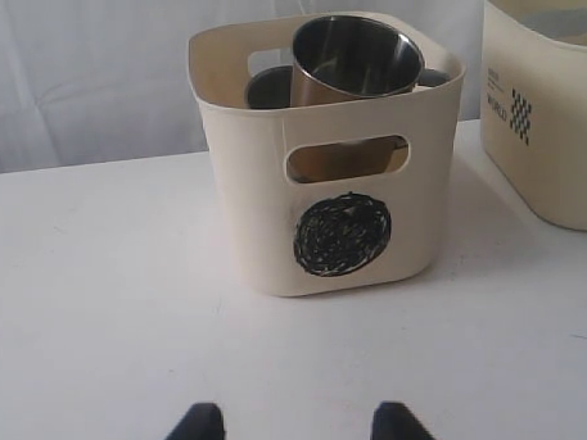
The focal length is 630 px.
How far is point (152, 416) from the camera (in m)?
0.41
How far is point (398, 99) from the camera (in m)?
0.41
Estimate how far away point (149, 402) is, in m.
0.41
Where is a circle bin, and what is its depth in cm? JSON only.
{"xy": [253, 193], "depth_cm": 44.4}
